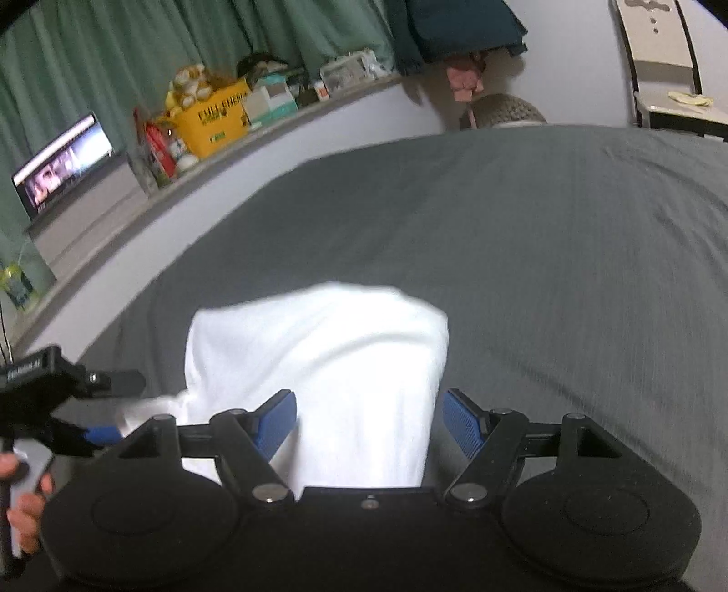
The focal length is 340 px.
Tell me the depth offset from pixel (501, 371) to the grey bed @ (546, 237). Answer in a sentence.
With pixel (501, 371) set to zero depth, the grey bed @ (546, 237) sits at 8.6 centimetres.
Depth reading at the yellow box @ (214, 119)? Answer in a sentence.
The yellow box @ (214, 119) sits 102.4 centimetres from the camera.
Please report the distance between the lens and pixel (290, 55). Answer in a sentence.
From the lens, pixel (290, 55) is about 128.2 centimetres away.
